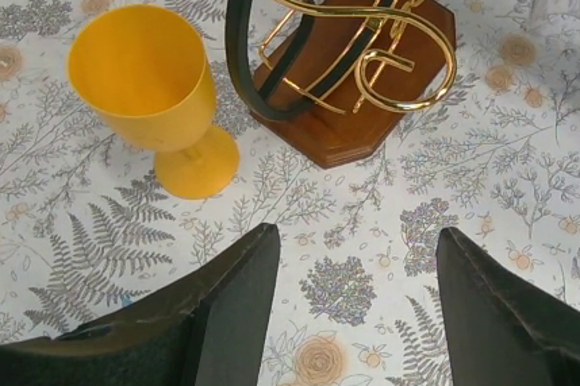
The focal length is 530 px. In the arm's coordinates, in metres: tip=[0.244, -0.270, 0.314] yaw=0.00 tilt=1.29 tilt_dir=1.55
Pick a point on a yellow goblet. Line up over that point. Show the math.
Yellow goblet: at (137, 68)
Spot straight below the gripper: (325, 342)
Gap right in the image ≈ -0.141 m
Gap up in the image ≈ 0.173 m
Image right, in the arm's axes = (cos(yaw), sin(yaw)) = (cos(0.00), sin(0.00)) = (1.000, 0.000)
Image up, in the arm's axes = (-sin(yaw), cos(yaw)) = (0.000, 1.000)
Move = gap right × image right + gap up × image up = -0.141 × (1.000, 0.000) + 0.173 × (0.000, 1.000) = (-0.141, 0.173) m
Goal = tip + move = (0.244, -0.270) + (-0.141, 0.173) = (0.103, -0.097) m
Distance to move = √((-0.141)² + 0.173²) = 0.223 m
Lined up already (within 0.02 m)? 0.223 ≥ 0.02, so no
